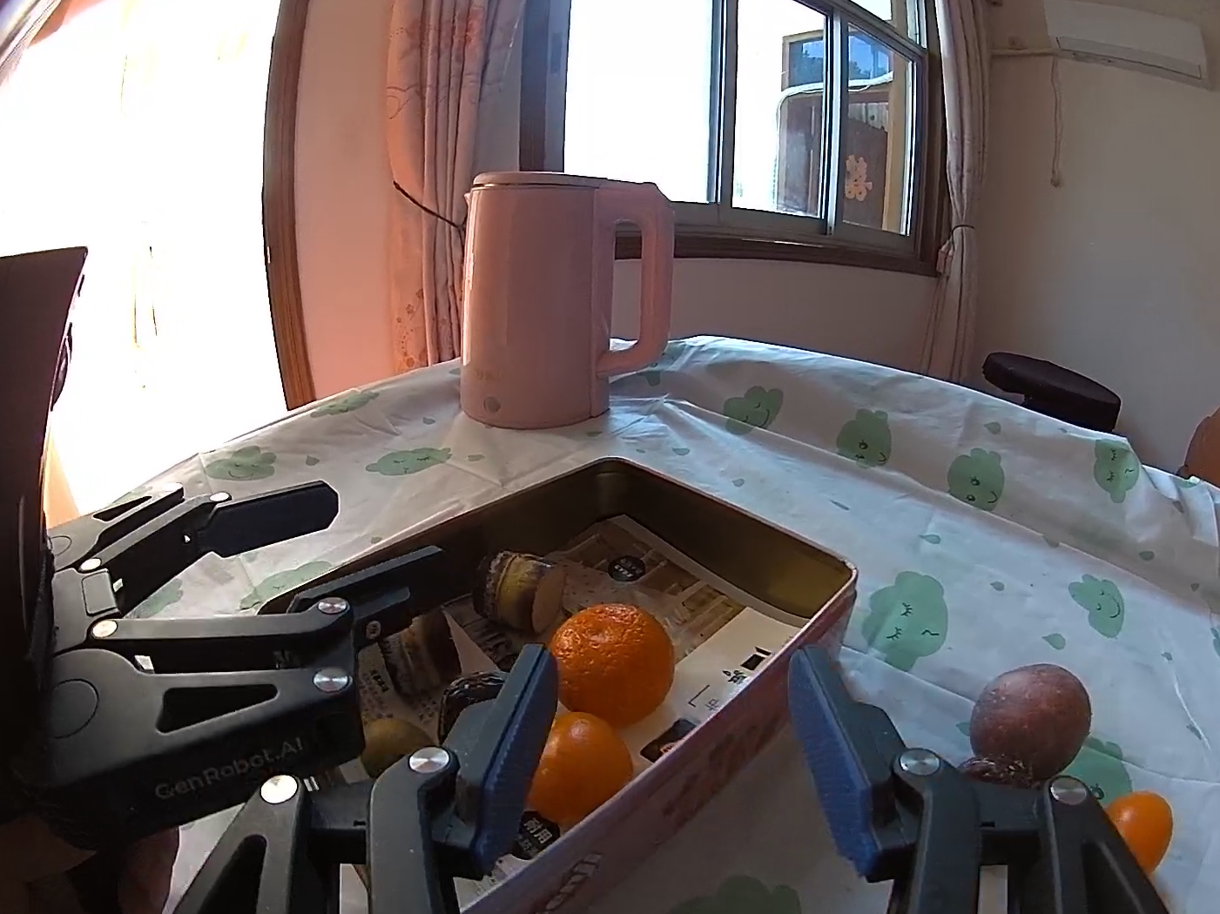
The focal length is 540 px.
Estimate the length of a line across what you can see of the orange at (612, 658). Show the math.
Actual size ~ 4.4 cm
Edge pixels: (600, 605), (628, 725)
Size in pixels = sqrt((628 - 600)**2 + (725 - 605)**2) = 123 px
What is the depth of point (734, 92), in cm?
115.9
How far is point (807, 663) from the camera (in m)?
0.108
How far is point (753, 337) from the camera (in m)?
1.516
